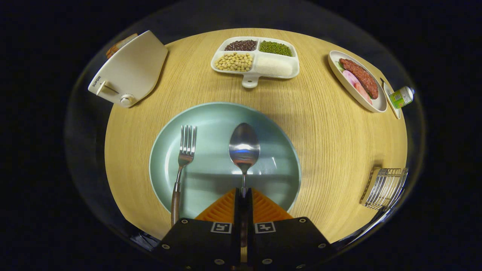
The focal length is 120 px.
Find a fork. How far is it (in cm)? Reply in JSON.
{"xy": [184, 158], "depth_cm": 15.8}
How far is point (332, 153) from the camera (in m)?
0.152
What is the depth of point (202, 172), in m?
0.159
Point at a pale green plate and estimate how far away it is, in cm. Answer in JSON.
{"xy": [211, 124], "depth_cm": 16.3}
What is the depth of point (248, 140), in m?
0.150
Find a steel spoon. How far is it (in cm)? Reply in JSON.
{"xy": [244, 147], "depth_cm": 14.9}
